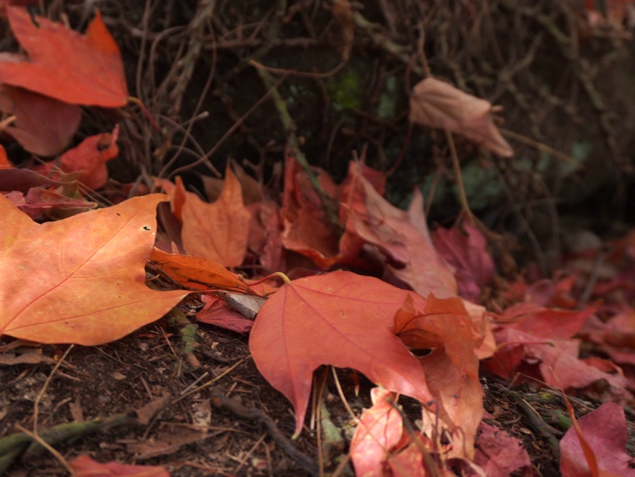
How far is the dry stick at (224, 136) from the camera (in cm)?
49.6
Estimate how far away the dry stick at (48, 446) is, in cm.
32.2
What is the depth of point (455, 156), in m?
0.51
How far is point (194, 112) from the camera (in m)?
0.48
